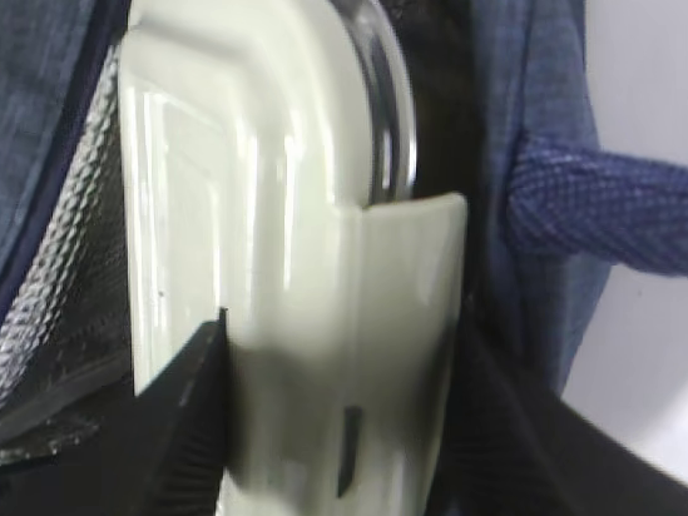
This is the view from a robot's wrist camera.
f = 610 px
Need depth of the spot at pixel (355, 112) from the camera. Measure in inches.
The depth is 3.3 in.

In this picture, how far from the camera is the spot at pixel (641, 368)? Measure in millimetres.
201 mm, roughly.

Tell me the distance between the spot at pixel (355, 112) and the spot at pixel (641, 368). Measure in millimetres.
approx 159 mm

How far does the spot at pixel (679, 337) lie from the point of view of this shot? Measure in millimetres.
Roughly 193 mm from the viewpoint.

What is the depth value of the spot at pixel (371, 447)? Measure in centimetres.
Depth: 10.2 cm.

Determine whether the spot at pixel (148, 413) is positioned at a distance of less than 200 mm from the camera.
yes

